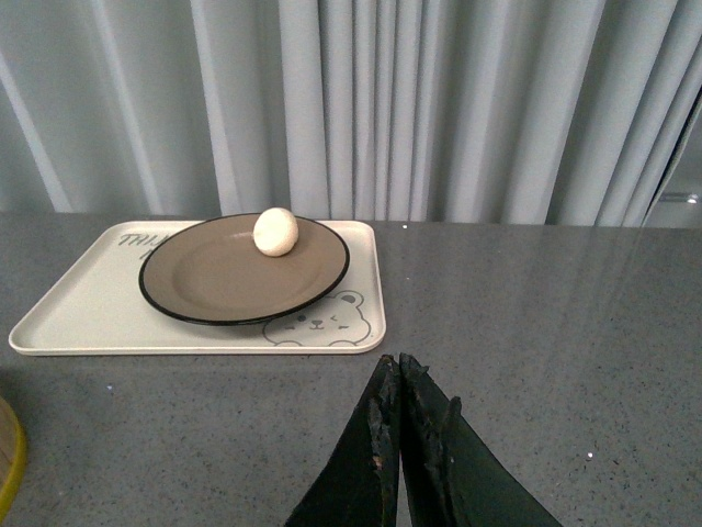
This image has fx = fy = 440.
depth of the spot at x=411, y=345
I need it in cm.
In this image, the depth of the spot at x=411, y=345 is roughly 43.5 cm.
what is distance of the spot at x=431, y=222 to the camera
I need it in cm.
Seen from the camera, the spot at x=431, y=222 lies at a depth of 68.2 cm.
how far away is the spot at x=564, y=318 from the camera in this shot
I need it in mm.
In camera coordinates, the spot at x=564, y=318 has a depth of 475 mm.
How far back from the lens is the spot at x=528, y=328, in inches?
In camera coordinates, the spot at x=528, y=328 has a depth of 18.1 in.
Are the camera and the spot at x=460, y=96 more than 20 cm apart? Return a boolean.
True
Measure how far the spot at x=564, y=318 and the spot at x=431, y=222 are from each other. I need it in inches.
The spot at x=431, y=222 lies at a distance from the spot at x=564, y=318 of about 10.5 in.
